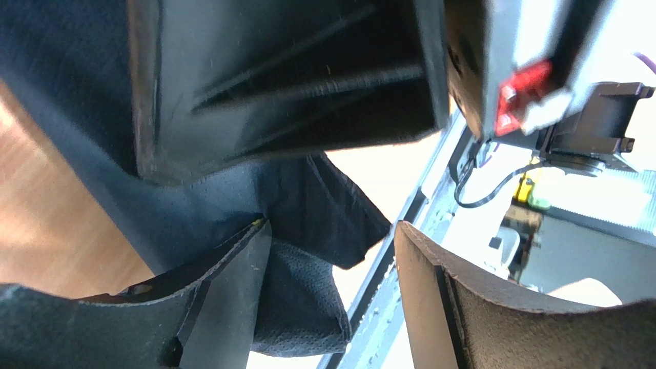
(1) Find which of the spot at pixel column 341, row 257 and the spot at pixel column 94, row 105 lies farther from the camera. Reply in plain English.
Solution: The spot at pixel column 341, row 257 is farther.
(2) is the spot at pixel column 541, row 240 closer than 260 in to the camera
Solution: Yes.
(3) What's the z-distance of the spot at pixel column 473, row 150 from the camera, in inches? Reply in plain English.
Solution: Its depth is about 15.2 in.
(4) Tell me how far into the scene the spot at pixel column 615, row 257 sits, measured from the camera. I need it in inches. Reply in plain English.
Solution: 135.6 in or so.
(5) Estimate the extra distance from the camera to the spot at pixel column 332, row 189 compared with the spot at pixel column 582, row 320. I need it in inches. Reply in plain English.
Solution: By about 3.7 in.
